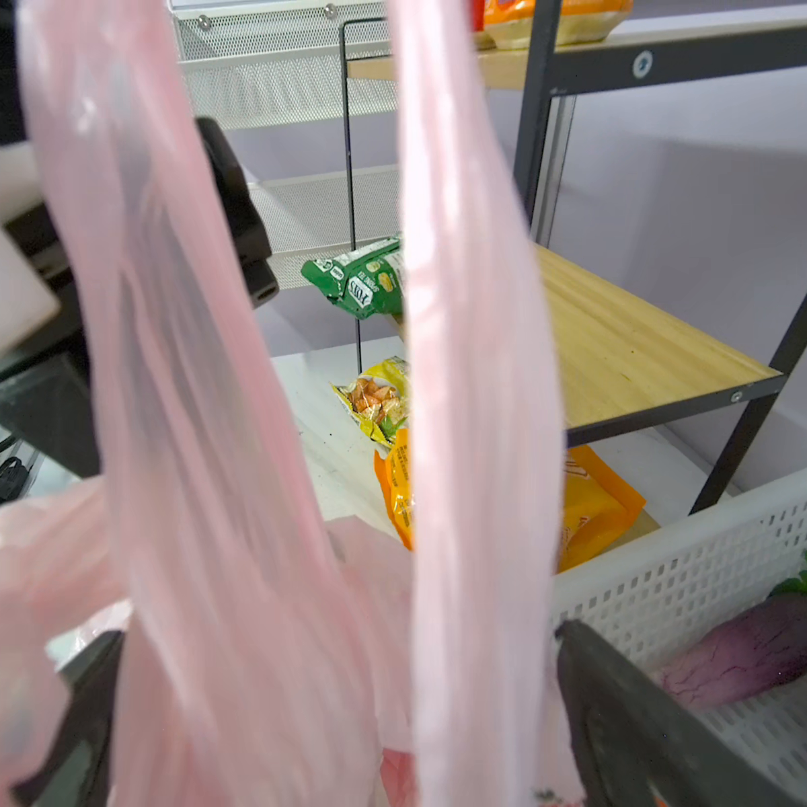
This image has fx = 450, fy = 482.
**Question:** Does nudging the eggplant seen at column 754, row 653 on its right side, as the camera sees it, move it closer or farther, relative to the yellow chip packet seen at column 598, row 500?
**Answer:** closer

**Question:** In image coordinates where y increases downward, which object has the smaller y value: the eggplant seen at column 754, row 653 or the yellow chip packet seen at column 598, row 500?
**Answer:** the yellow chip packet

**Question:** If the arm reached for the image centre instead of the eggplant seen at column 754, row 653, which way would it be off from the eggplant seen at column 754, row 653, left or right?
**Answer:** left

